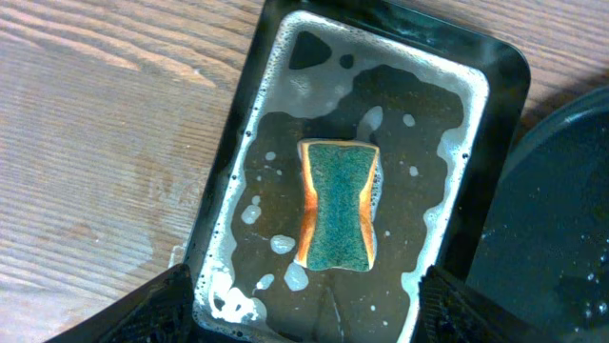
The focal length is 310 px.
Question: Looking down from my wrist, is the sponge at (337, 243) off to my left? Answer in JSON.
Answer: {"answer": false}

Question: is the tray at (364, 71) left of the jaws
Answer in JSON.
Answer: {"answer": false}

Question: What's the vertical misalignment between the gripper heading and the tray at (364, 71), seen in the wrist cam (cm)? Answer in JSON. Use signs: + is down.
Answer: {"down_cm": -3.7}

